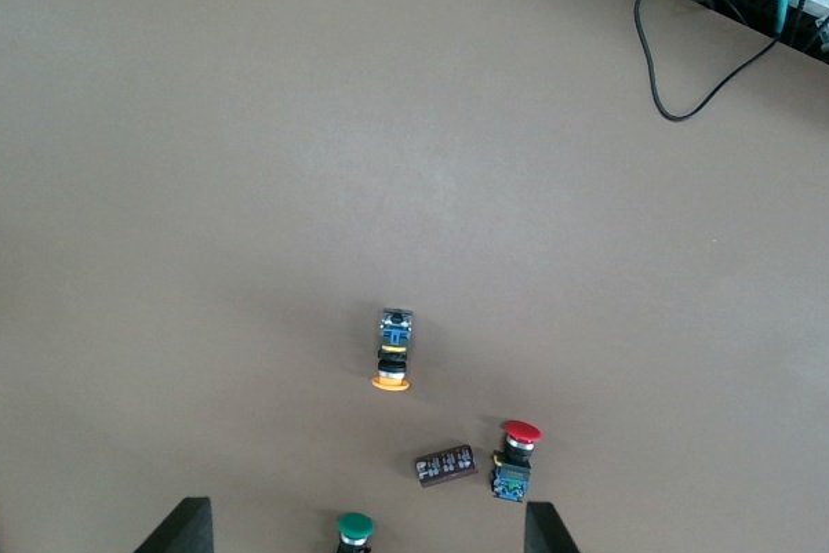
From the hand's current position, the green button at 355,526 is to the left.
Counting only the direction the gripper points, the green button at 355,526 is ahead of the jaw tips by 39 centimetres.
